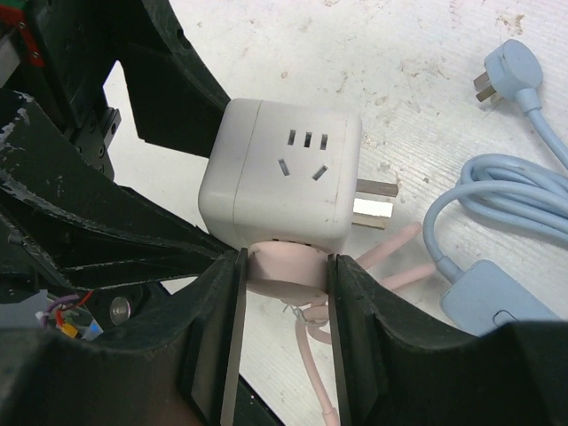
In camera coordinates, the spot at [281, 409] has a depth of 31 cm.
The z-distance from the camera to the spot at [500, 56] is 24 cm.
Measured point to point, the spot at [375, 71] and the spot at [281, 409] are 29 cm apart.
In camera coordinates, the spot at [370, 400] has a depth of 7 cm.
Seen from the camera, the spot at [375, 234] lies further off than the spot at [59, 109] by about 16 cm.
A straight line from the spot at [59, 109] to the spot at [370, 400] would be 14 cm long.
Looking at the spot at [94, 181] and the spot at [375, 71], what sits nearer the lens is the spot at [94, 181].
